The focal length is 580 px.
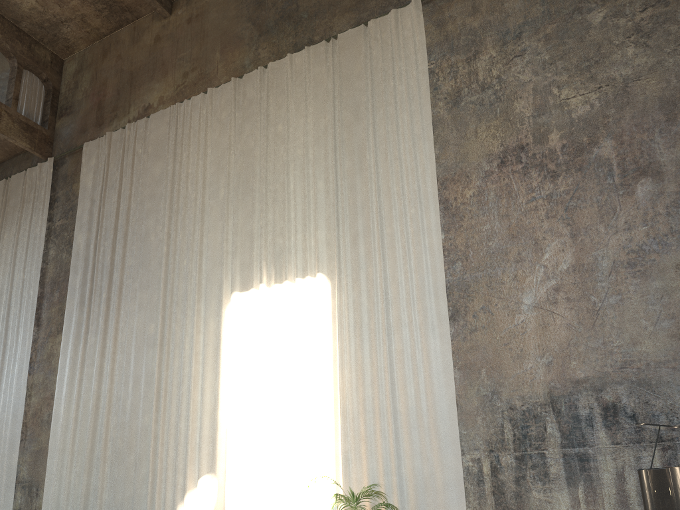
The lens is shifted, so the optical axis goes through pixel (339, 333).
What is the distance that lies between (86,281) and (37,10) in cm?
631

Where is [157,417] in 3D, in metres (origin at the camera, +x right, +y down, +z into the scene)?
(-3.02, 1.38, 9.68)

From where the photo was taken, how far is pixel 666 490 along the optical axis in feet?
13.1

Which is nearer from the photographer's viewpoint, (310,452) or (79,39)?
(310,452)

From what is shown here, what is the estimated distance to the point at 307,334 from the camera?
28.4 ft

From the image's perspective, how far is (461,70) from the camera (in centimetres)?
868

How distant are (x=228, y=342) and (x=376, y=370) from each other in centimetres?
275

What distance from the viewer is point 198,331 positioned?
31.9ft

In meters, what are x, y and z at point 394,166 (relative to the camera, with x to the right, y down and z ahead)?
(0.80, -2.48, 8.64)

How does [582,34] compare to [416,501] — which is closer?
[416,501]

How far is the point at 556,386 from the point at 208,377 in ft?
17.3

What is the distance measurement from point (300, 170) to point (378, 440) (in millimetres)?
4563

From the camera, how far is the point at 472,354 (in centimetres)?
757

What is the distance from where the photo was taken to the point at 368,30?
31.2 ft

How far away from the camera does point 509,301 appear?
7.50 meters

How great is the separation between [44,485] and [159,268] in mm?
4585

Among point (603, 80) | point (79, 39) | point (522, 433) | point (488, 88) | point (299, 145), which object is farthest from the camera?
point (79, 39)

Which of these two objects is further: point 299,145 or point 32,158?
point 32,158

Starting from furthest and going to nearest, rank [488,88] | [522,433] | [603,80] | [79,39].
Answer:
1. [79,39]
2. [488,88]
3. [603,80]
4. [522,433]

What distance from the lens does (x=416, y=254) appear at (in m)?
8.11

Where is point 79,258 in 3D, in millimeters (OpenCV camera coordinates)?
(-5224, -1508, 11696)

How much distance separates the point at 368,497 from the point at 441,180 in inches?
179

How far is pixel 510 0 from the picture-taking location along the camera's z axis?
28.1 ft
